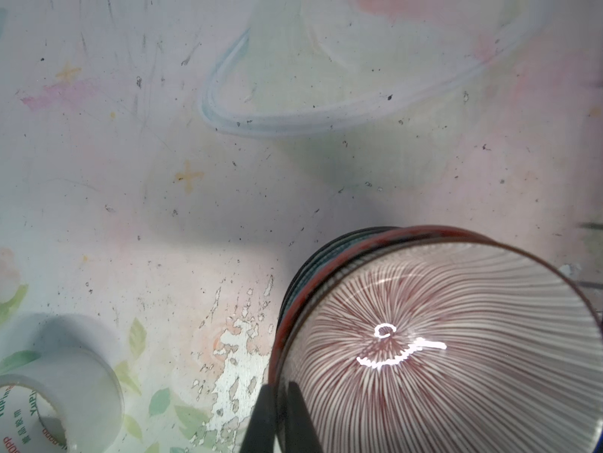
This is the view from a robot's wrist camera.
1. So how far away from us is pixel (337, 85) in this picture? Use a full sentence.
In camera coordinates, pixel (337, 85) has a depth of 209 mm.
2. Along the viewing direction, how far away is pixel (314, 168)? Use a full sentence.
Seen from the camera, pixel (314, 168) lies at a depth of 206 mm.
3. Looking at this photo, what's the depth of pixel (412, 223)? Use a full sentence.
The depth of pixel (412, 223) is 203 mm.
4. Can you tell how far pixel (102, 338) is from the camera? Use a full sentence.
The estimated depth of pixel (102, 338) from the camera is 198 mm.
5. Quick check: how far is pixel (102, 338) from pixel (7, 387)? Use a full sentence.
As the crow flies, pixel (102, 338) to pixel (7, 387) is 60 mm.
